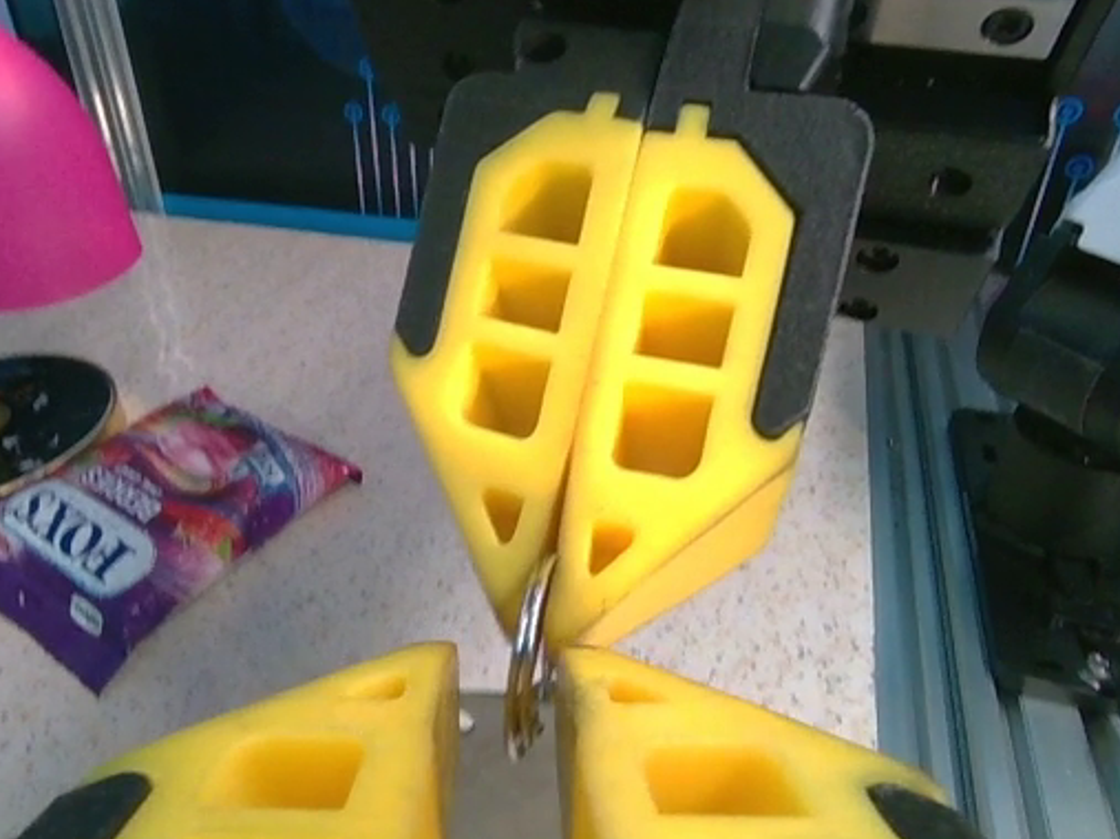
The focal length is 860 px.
[request] Tell me how long the glossy purple snack packet @ (155, 519) is, end to end. Give it in millimeters. A rough figure will do.
[reply] Approximately 152 millimetres.
[request] Which one is farther, camera-wise: the glossy purple snack packet @ (155, 519) or the pink plastic goblet @ (1, 157)?
[reply] The glossy purple snack packet, it's more distant.
